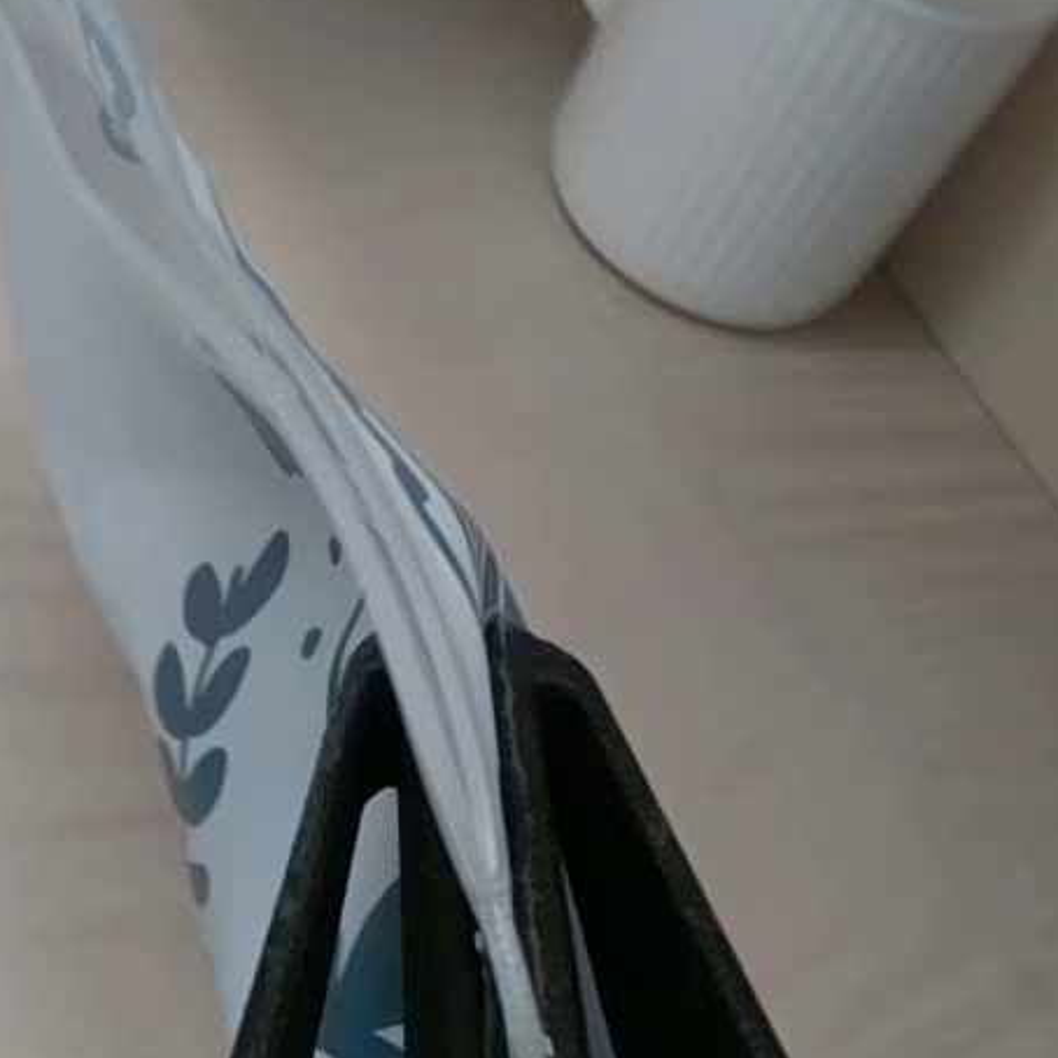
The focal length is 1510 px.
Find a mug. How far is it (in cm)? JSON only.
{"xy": [828, 8], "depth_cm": 32.0}
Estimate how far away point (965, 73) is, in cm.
33.1
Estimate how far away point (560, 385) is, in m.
0.362
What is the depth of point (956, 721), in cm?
34.1
